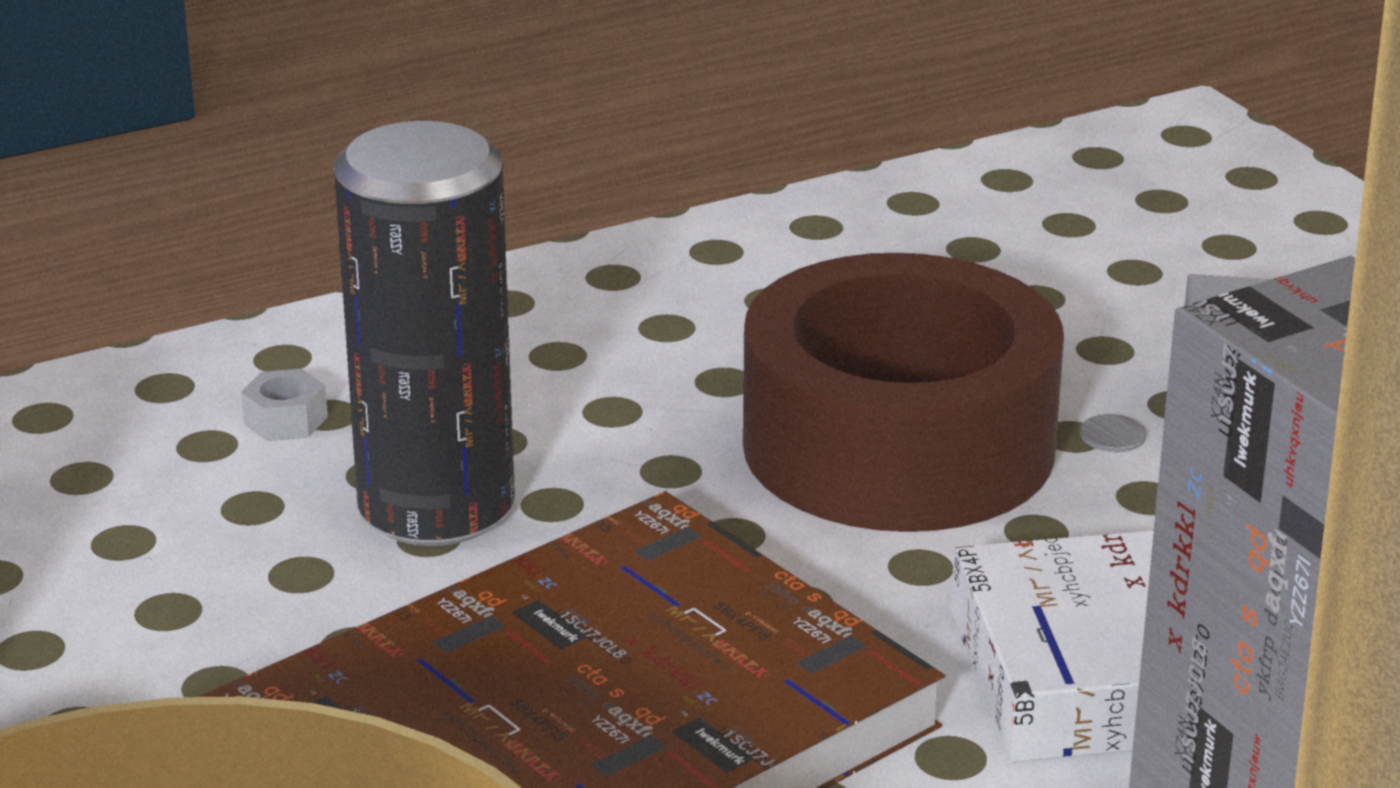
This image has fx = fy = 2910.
Question: Please report the distance between the lens and the book near (629, 665). (Unit: centimeters)
Answer: The camera is 87.4 centimetres from the book near (629, 665).

Question: Tell me if the nut near (284, 404) is beyond 200 centimetres from the camera.
Answer: No

Question: Are the camera and the can near (426, 330) more than 60 centimetres apart?
Answer: Yes

Question: Taking pixel (369, 309) as the closer one, how much farther is pixel (321, 270) (centimeters)?
Answer: It's 182.0 centimetres farther away.

Question: How far are the book near (629, 665) and the nut near (284, 404) from each other (centimeters)?
Answer: 20.5 centimetres

Question: Pick the farther one: pixel (1296, 607) or pixel (903, 354).
Answer: Pixel (903, 354) is further away.

Question: Find the real distance, not the image one, between pixel (359, 91) and the can near (426, 330). (Unit: centimeters)
Answer: They're about 220.6 centimetres apart.

Question: Estimate the distance between the camera and pixel (559, 236). (Unit: centimeters)
Answer: It's about 280.1 centimetres away.

